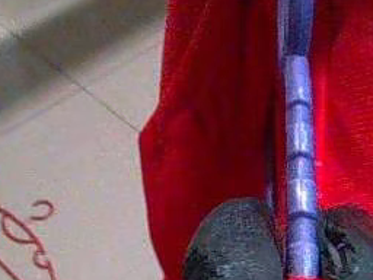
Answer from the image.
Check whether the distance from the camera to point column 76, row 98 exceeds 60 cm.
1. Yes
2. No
1
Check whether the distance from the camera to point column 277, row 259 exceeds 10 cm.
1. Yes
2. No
2
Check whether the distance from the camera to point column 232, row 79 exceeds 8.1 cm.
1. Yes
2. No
1
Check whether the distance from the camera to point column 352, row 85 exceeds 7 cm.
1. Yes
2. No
1
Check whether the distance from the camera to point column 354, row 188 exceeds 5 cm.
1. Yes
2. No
1
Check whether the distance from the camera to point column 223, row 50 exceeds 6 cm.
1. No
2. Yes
2
